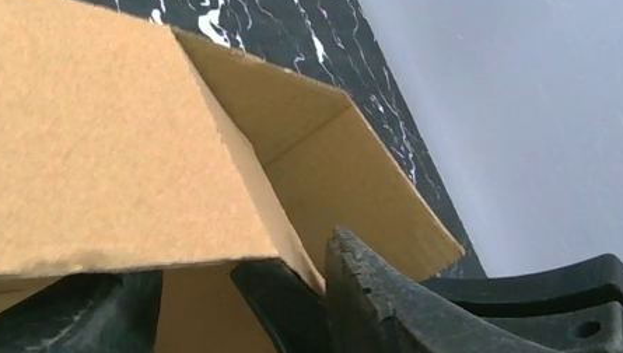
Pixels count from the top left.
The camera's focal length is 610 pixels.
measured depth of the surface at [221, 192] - 11.1 cm
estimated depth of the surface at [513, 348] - 8.1 cm
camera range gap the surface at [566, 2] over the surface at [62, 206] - 47.6 cm
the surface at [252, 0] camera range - 49.2 cm
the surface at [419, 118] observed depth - 63.0 cm
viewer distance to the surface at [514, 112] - 59.7 cm
